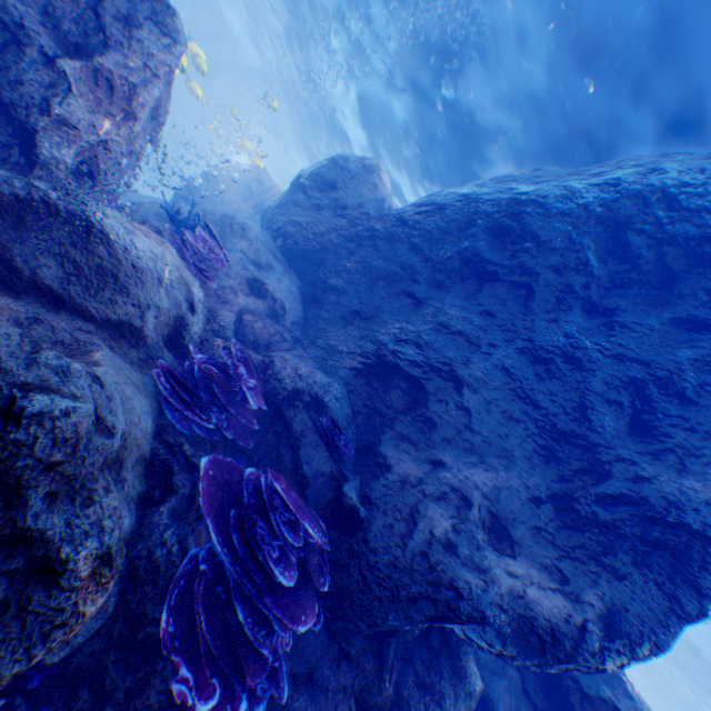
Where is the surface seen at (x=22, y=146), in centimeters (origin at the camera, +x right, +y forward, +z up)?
(-382, 408, 240)

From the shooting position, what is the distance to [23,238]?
3533 millimetres

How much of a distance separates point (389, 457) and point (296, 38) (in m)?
24.2

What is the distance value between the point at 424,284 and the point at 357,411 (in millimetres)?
2970

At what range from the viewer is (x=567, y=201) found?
633cm

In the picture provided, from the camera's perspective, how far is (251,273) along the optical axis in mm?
7418

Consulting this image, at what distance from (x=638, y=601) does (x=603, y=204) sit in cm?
591

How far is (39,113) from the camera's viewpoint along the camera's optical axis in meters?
4.03

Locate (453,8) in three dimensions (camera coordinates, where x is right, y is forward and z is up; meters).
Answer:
(2.77, 10.02, 9.78)

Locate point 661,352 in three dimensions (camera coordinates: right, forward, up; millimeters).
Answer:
(4819, 5598, 44)

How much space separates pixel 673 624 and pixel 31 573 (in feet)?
18.9

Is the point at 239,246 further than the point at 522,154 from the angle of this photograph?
No

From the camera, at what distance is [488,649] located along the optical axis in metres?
3.75

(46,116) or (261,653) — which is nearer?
(261,653)

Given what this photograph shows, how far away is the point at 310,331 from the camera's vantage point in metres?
7.47

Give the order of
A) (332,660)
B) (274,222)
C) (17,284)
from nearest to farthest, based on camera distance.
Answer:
(17,284) → (332,660) → (274,222)

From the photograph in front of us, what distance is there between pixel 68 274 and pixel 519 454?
20.2ft

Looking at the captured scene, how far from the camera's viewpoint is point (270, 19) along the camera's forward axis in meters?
21.2

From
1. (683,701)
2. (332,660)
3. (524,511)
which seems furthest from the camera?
(683,701)

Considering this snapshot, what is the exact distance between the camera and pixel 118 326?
3902mm

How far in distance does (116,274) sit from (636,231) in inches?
304

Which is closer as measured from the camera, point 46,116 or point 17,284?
point 17,284

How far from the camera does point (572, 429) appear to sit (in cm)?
543
